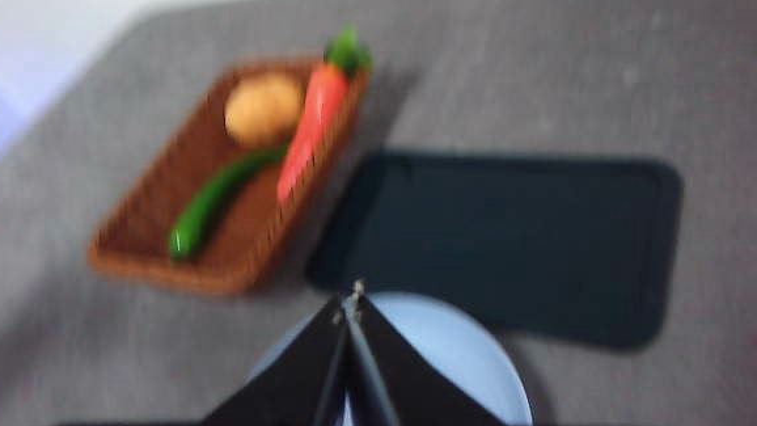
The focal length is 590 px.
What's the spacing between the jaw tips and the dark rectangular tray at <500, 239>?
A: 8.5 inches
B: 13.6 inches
B

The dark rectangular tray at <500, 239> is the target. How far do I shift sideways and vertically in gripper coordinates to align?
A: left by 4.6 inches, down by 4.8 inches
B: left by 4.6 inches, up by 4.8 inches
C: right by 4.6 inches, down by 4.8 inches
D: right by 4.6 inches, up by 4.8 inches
C

